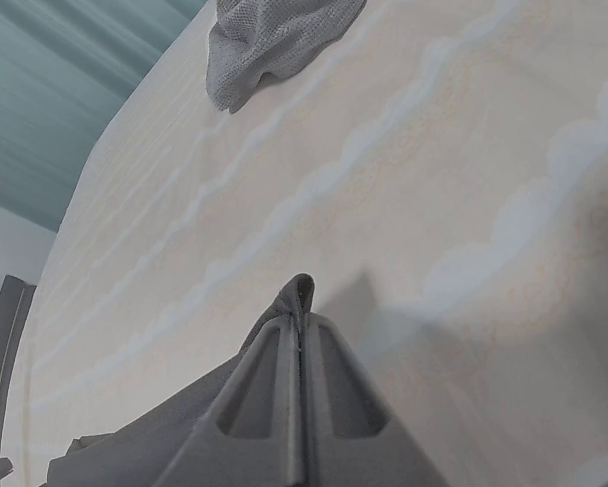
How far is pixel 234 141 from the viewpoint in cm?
22.5

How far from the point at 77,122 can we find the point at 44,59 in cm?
40.9

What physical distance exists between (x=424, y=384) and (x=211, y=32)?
299 millimetres

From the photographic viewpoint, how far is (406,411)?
0.094m

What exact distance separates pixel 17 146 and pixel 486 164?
2.301 meters

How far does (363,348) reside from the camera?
11.0 centimetres

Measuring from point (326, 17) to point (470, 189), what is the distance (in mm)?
155

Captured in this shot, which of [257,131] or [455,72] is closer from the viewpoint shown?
[455,72]

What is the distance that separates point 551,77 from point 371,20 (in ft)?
0.422

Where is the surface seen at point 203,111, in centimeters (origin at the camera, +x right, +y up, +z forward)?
(-11.3, 14.3, 30.5)

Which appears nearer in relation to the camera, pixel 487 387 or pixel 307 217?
pixel 487 387

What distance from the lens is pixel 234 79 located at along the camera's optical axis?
20.6cm

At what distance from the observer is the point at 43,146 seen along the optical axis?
142.5 cm

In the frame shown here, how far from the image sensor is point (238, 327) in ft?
0.509

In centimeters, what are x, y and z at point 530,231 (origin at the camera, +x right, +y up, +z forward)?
(7.0, 0.0, 8.3)

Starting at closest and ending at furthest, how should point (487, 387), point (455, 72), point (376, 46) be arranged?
point (487, 387)
point (455, 72)
point (376, 46)

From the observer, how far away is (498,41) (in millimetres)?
101

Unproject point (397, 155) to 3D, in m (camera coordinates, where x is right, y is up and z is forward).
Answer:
(0.040, 0.036, 0.124)

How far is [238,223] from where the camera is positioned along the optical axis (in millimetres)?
184

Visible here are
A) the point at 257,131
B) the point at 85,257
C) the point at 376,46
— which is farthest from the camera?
the point at 85,257

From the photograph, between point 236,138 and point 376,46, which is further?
point 236,138

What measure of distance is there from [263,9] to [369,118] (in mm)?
107

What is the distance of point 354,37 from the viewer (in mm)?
169
